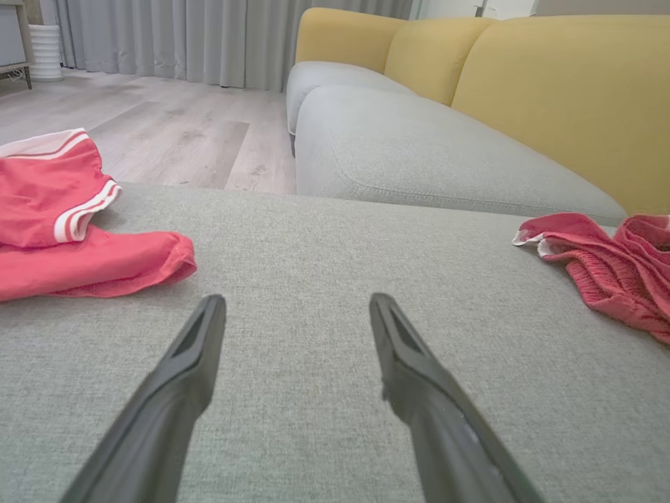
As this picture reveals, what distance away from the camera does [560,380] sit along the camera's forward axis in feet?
0.689

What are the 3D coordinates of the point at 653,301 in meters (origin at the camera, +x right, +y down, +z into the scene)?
(0.209, 0.033, 0.255)

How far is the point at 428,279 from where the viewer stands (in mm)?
274

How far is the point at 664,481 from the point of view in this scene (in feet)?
0.556

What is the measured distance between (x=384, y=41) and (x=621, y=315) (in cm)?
274.9

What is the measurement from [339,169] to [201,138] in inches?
56.47

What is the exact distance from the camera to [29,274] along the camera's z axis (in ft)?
0.596

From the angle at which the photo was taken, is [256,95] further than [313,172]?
Yes

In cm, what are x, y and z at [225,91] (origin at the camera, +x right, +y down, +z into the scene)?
(-92.8, -135.1, 311.8)

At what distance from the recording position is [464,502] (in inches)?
2.16

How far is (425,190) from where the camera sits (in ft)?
2.006

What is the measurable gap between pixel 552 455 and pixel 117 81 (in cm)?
364.0

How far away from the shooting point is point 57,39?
2.485 meters

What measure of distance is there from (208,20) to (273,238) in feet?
11.957

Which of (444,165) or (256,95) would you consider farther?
(256,95)

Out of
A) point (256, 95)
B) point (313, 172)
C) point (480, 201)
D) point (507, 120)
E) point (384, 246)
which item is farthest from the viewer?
point (256, 95)

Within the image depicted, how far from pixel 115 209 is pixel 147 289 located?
0.134 m

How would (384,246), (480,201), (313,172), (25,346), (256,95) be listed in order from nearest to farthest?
(25,346) < (384,246) < (480,201) < (313,172) < (256,95)

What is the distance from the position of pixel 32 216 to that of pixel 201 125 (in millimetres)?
2003

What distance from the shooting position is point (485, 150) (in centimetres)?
77.5

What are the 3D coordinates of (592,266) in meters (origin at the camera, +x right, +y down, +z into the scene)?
(0.189, 0.012, 0.288)

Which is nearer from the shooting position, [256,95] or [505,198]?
[505,198]

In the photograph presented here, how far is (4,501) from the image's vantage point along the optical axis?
111 millimetres
